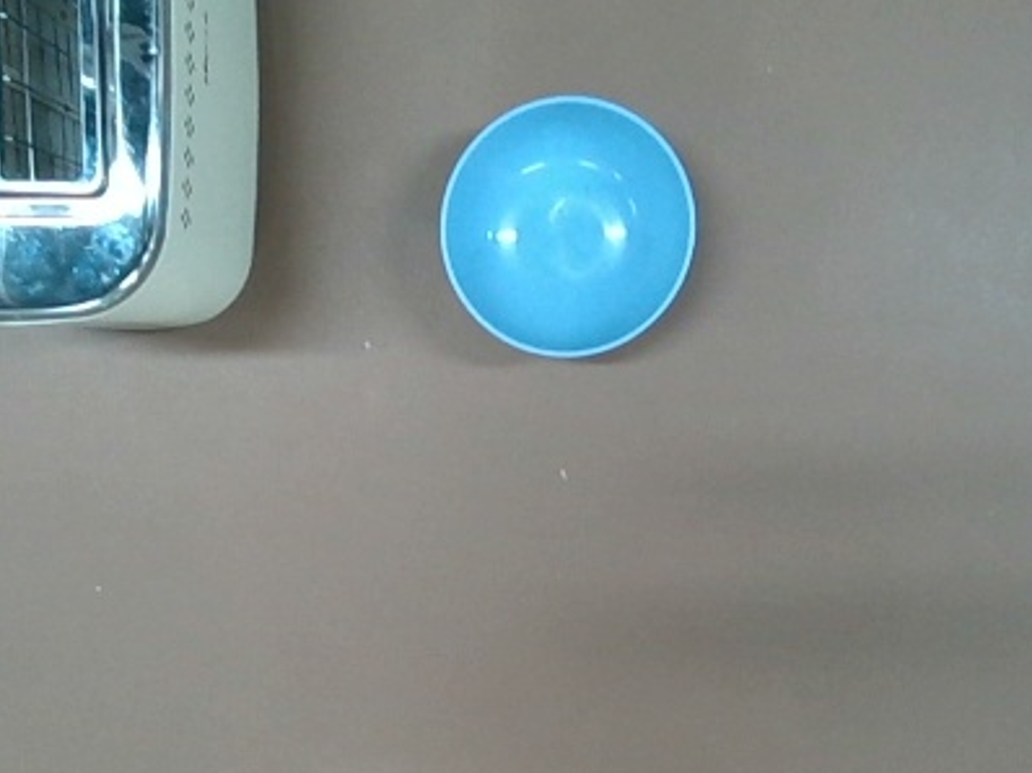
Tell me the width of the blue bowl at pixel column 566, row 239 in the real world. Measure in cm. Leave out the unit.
13.7
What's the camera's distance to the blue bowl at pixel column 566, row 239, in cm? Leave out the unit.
57.4
